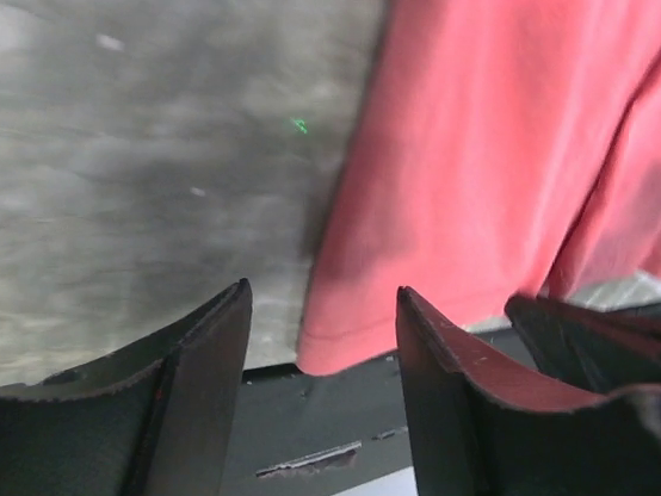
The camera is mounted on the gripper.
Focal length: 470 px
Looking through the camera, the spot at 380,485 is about 33cm away.
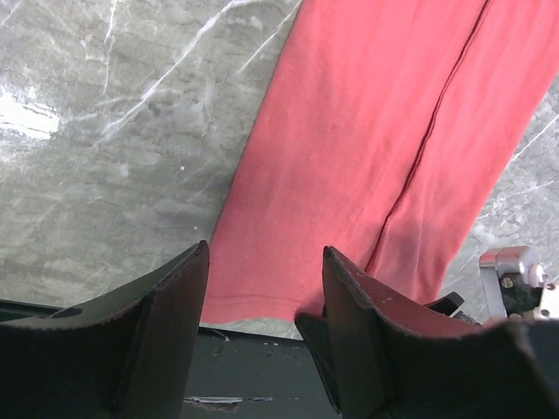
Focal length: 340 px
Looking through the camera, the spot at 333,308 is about 12cm away.
